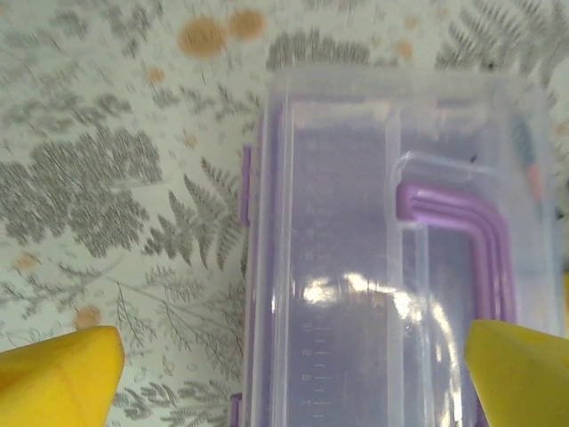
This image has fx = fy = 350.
Operator: How far is point column 350, row 50 from where the picture was taken (cm)?
Robot: 30.5 cm
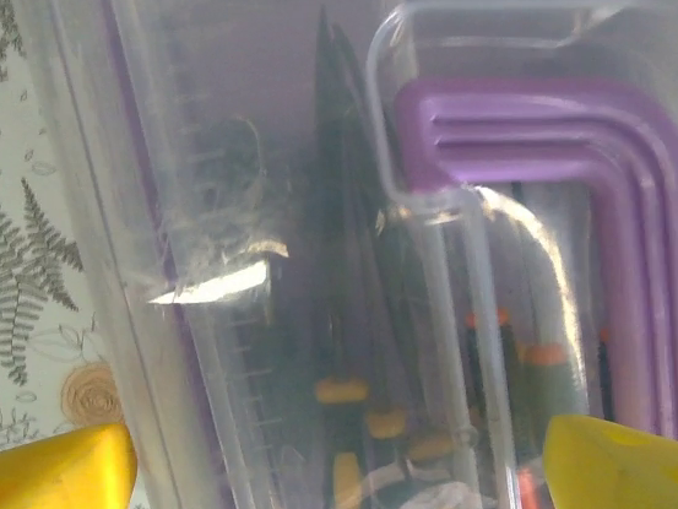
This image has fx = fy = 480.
Operator: How far is point column 103, row 187 from where the picture was taken (cm)?
Robot: 20.4 cm
